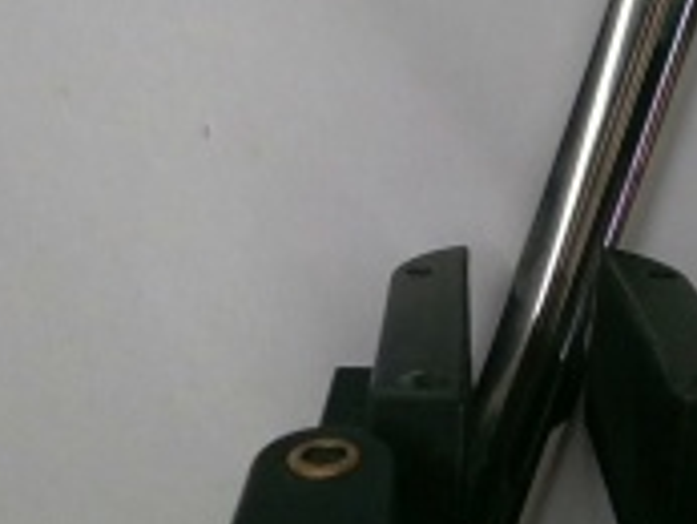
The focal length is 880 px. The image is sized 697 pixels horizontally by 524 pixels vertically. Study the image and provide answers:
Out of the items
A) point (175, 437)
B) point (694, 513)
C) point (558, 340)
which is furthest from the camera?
point (175, 437)

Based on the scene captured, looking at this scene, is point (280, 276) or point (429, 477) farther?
point (280, 276)

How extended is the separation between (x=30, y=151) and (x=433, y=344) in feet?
0.250

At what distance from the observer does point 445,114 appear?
0.399 ft

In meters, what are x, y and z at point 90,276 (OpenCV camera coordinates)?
(-0.034, 0.002, 0.123)

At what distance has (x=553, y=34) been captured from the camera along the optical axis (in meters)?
0.123

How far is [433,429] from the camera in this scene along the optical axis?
0.232ft

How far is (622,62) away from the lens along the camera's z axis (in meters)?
0.119

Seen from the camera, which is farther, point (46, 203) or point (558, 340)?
point (46, 203)

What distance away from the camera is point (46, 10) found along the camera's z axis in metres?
0.134

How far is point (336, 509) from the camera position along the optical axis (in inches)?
2.44

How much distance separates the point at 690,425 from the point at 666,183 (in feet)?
0.187

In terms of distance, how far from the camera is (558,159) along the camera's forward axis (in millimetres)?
117

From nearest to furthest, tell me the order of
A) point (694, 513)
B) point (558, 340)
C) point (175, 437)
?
point (694, 513) → point (558, 340) → point (175, 437)

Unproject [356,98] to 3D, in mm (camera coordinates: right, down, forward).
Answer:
(1, -23, 124)

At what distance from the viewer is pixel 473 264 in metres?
0.108

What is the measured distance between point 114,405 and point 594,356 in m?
0.063

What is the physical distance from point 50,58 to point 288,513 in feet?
0.305

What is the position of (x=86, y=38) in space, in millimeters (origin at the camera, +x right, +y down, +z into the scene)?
(-38, -33, 132)

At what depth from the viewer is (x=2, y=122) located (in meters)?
0.131

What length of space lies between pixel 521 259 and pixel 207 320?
0.044 metres

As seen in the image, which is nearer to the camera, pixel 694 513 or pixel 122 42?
pixel 694 513
